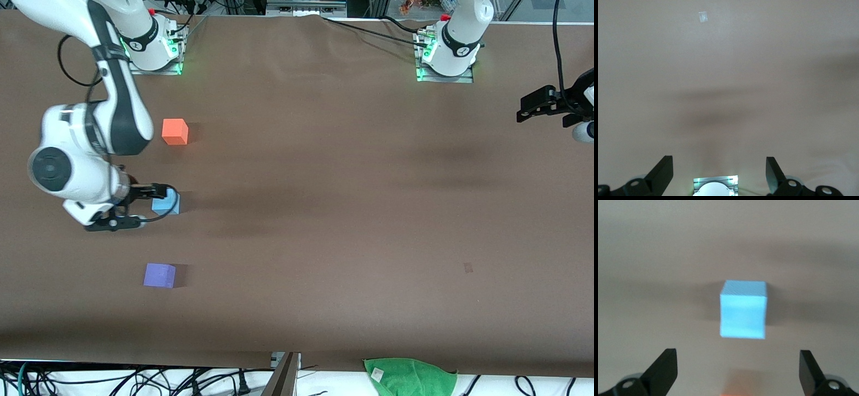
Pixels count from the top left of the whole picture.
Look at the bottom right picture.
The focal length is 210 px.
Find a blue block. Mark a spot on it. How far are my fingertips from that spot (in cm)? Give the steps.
Where the fingertips would meet: pixel (740, 354), depth ~ 16.4 cm
Blue block: pixel (743, 309), depth ~ 26.7 cm
Forward = object depth - fingertip depth = 26.7 - 16.4 = 10.3 cm
Right of the fingertips ~ -0.3 cm
Down from the fingertips ~ -2.1 cm
Straight-line distance = sqrt(forward**2 + right**2 + down**2) = sqrt(10.3**2 + (-0.3)**2 + (-2.1)**2) = 10.5 cm
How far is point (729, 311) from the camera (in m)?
0.27
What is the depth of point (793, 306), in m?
0.33
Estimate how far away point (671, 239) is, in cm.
30.4
